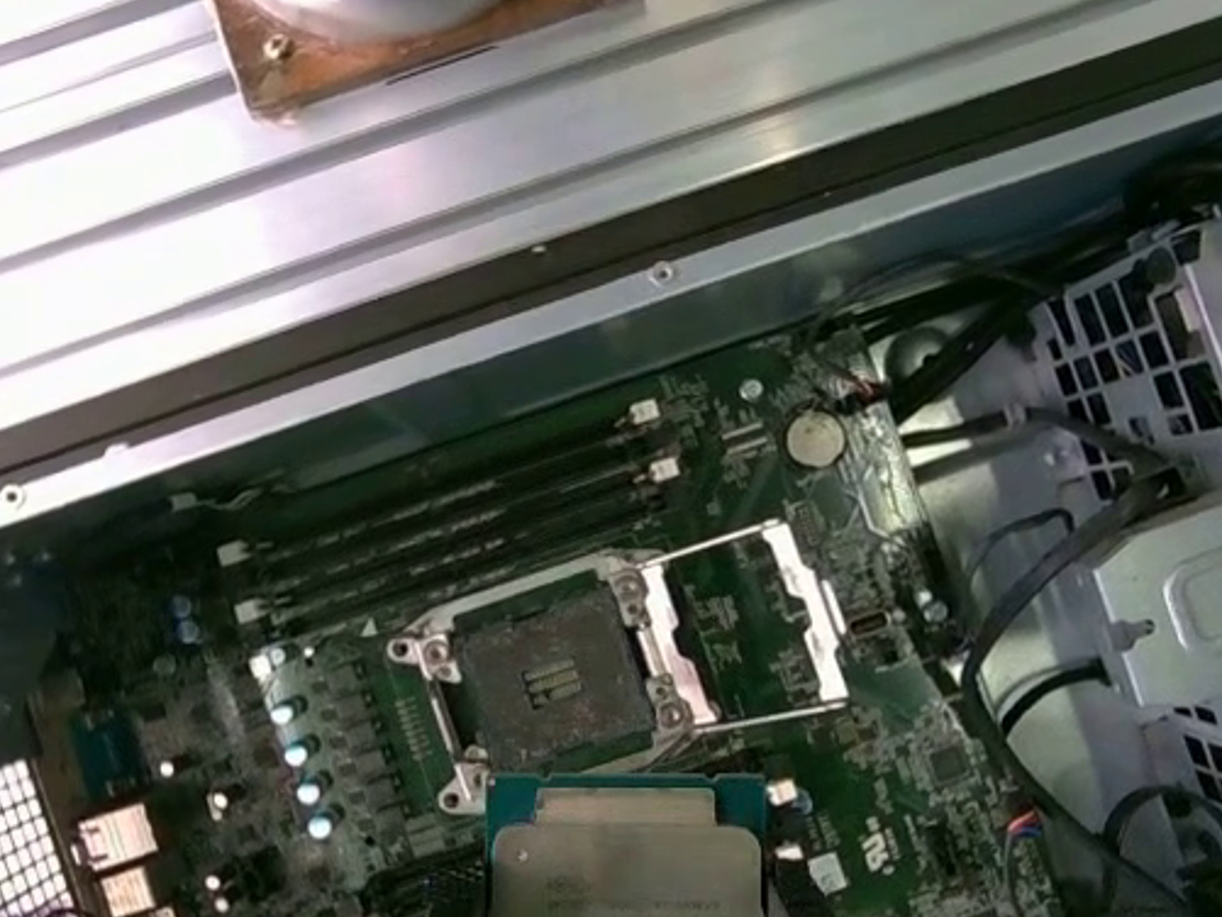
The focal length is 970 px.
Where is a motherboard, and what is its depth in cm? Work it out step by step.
Pixel: (674, 569)
Edge pixels: (94, 885), (941, 663)
Span in the image = sqrt((941 - 94)^2 + (885 - 663)^2) = 876 px
Real span ≈ 29.4 cm
Depth = focal length * real span / span in the image = 970 * 29.4 / 876 = 32.6 cm
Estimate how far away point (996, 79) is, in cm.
35.7
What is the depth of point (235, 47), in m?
0.357
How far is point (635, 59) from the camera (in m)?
0.367
